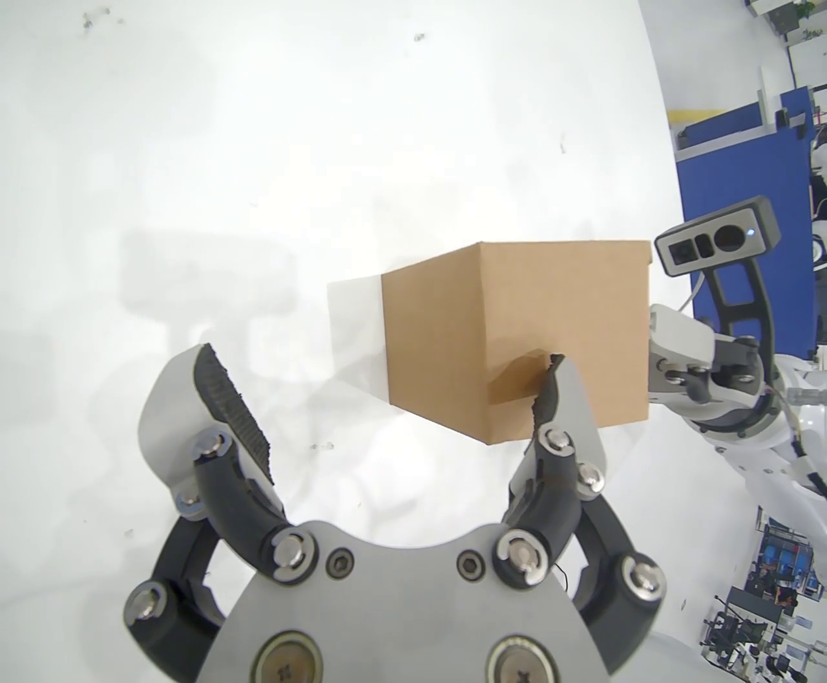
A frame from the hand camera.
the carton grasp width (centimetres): 8.0
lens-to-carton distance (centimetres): 12.1
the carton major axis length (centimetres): 12.8
